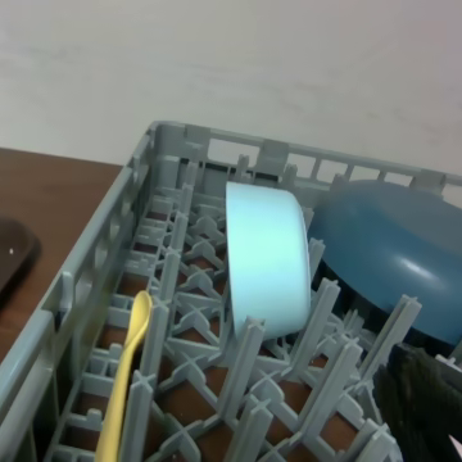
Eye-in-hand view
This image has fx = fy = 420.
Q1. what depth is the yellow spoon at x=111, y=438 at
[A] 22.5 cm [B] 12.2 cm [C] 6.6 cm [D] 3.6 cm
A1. [A]

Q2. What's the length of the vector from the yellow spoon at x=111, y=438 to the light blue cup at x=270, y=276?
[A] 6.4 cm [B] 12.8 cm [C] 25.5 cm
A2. [B]

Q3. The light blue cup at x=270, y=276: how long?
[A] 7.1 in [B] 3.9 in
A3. [B]

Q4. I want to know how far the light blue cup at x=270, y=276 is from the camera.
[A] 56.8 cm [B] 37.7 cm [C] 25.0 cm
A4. [C]

